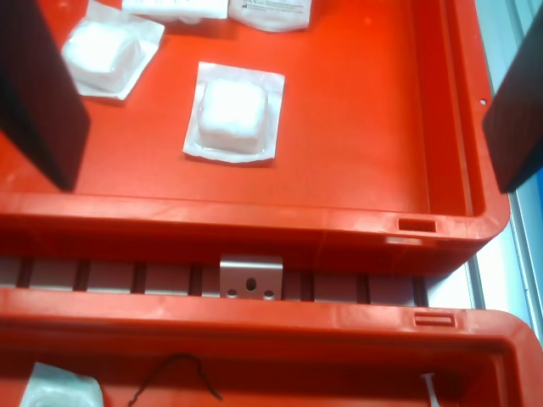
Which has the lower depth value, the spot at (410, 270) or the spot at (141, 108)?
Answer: the spot at (410, 270)
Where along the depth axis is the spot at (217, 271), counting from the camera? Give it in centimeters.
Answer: about 36.8 cm
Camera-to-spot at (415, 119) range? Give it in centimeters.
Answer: about 43.1 cm
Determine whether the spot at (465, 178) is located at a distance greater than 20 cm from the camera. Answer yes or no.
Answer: yes
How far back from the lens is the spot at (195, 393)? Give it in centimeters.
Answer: about 33.2 cm
